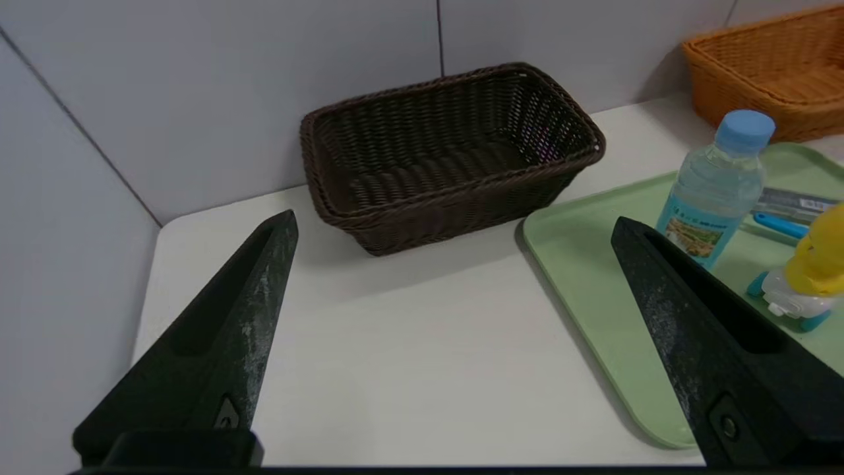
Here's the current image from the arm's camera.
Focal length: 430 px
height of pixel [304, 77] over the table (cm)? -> 14 cm.
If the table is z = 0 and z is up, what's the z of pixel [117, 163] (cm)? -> 10 cm.
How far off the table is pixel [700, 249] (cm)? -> 6 cm.
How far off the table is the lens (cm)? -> 37 cm.
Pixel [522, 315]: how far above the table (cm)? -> 0 cm.
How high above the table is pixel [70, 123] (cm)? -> 16 cm.
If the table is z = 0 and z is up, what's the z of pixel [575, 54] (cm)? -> 10 cm.
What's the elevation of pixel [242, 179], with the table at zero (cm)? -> 3 cm.
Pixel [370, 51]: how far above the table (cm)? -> 16 cm.
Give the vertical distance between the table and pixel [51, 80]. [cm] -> 20 cm.
